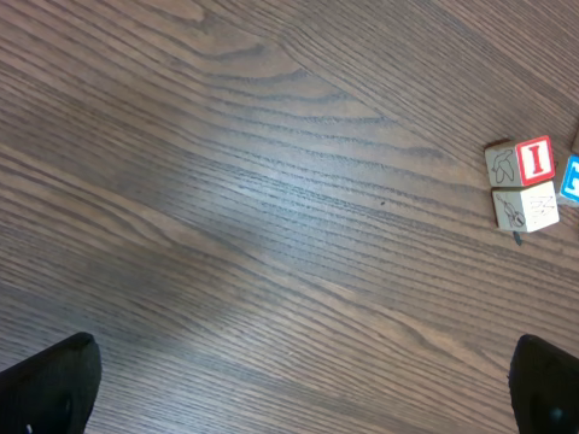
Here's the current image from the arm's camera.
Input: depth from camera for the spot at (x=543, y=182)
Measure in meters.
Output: about 0.271 m
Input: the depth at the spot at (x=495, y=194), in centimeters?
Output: about 29.1 cm
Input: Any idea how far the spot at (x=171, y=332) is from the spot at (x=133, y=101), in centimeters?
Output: about 14.1 cm
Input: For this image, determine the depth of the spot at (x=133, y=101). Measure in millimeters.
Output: about 232 mm
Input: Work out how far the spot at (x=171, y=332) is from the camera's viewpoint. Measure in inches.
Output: about 9.7 in
